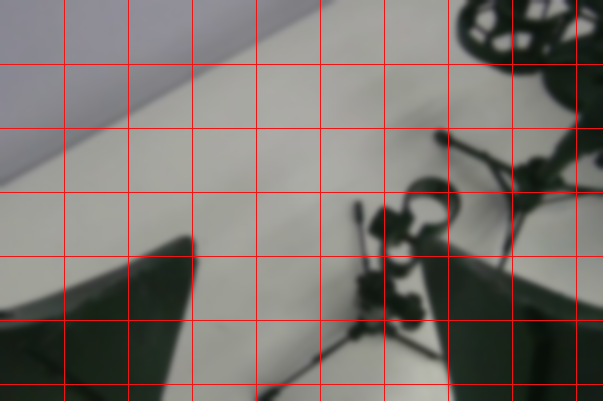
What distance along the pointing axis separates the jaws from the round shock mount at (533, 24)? 0.152 m
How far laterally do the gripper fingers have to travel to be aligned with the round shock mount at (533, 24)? Right by 0.137 m
